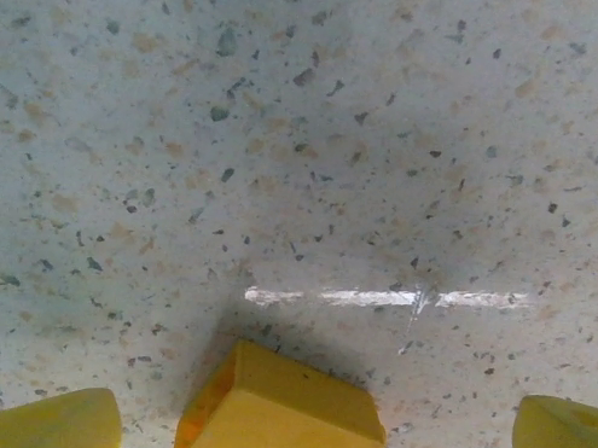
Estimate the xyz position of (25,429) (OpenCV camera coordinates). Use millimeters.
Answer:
(-43, 32, 72)

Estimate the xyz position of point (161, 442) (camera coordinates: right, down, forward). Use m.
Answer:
(-0.036, 0.056, 0.119)

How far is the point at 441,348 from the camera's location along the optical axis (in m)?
0.112

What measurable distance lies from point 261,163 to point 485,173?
1.73 inches

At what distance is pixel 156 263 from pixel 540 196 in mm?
80

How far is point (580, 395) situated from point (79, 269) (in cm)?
13.0

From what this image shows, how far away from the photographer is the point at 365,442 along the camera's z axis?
0.335ft

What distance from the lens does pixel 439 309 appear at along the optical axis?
106 millimetres

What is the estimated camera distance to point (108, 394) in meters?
0.089

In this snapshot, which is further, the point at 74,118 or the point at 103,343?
the point at 103,343

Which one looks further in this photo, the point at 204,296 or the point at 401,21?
the point at 204,296

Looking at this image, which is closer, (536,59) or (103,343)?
(536,59)

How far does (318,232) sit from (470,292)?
0.039 m

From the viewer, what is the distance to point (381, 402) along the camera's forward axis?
118 millimetres

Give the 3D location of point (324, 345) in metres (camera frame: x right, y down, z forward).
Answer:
(0.006, 0.029, 0.109)

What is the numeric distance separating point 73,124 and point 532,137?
0.084 meters

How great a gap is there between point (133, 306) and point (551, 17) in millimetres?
97

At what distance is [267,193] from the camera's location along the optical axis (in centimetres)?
9.1

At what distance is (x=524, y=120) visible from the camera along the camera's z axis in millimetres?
88

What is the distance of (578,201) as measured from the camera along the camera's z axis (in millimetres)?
97

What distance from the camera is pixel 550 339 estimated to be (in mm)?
113
